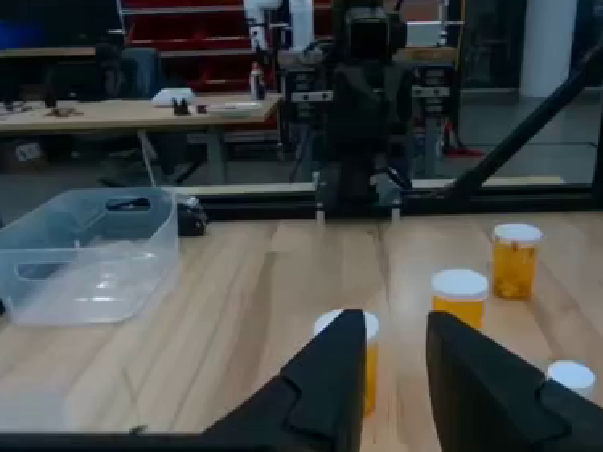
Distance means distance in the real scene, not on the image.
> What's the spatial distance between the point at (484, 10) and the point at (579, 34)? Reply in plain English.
Straight-line distance, the point at (484, 10) to the point at (579, 34): 89.4 centimeters.
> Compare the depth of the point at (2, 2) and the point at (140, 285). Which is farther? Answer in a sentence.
Depth comparison of the point at (2, 2) and the point at (140, 285): the farther is the point at (2, 2).
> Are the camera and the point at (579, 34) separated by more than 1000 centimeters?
No
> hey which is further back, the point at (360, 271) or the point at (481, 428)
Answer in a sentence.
Looking at the point at (360, 271) and the point at (481, 428), the one further back is the point at (360, 271).
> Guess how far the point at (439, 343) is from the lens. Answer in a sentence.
The range from the camera to the point at (439, 343) is 8.9 centimeters.
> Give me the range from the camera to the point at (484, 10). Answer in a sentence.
The point at (484, 10) sits 468.9 centimeters from the camera.
